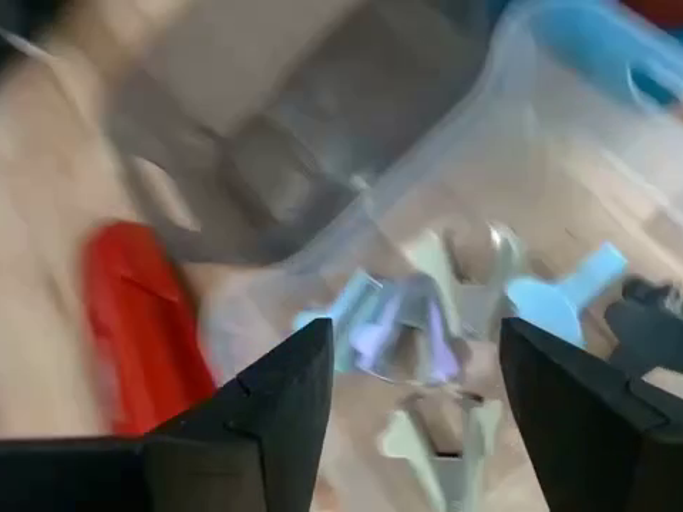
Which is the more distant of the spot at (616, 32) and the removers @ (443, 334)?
The removers @ (443, 334)
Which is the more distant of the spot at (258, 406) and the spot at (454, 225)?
The spot at (454, 225)
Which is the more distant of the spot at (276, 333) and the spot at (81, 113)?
The spot at (81, 113)
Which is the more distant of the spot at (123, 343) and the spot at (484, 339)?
The spot at (123, 343)
